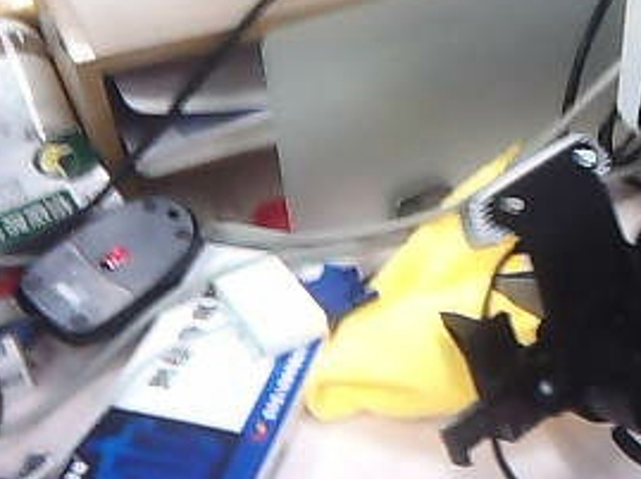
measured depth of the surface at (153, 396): 23.2 inches.
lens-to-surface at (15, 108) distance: 28.1 inches.
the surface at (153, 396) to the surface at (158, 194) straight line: 6.0 inches.
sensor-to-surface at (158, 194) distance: 27.3 inches.
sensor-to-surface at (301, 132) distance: 24.9 inches.
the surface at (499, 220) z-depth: 18.2 inches.
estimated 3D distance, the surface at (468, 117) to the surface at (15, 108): 11.0 inches.
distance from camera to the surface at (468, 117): 26.6 inches.
